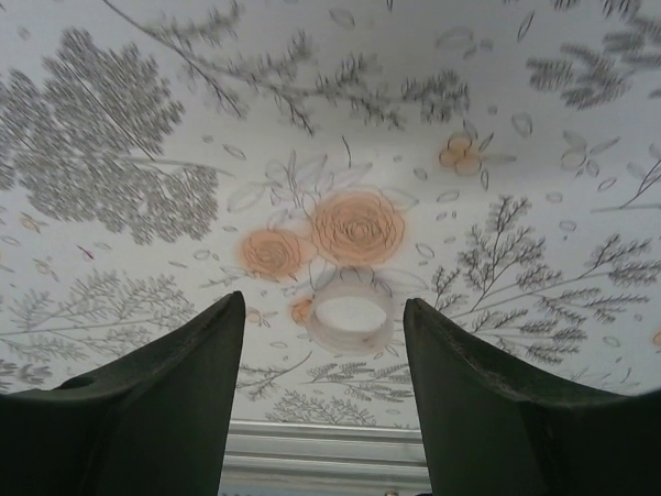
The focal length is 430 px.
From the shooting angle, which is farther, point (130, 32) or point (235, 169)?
point (235, 169)

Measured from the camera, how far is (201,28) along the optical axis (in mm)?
143

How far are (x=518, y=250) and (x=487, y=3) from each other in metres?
0.10

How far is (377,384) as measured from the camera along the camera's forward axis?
247mm

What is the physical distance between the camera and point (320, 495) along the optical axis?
1.110ft

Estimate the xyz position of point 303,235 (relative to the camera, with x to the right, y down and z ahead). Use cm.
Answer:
(-1.2, -0.5, 18.9)

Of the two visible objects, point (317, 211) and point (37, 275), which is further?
point (37, 275)

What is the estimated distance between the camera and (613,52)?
13.4 centimetres

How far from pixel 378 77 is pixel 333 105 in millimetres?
18

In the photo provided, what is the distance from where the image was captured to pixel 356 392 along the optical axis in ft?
0.83

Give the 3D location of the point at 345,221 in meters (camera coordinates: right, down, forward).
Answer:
(0.006, -0.011, 0.183)

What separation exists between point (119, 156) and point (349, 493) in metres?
0.29

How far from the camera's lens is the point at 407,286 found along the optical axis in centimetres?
20.1

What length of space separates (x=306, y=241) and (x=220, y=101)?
0.07 meters

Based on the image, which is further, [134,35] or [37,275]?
[37,275]

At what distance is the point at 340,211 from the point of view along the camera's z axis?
18.0 cm

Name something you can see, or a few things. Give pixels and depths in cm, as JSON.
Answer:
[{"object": "pale cap", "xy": [351, 312], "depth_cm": 21.4}]

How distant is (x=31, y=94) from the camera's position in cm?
16.3
